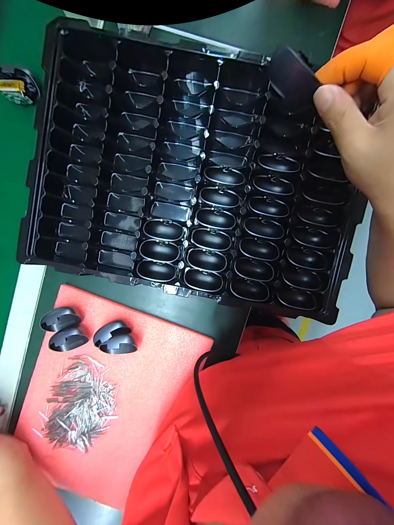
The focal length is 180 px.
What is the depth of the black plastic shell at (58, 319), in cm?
28.7
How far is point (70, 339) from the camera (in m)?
0.277
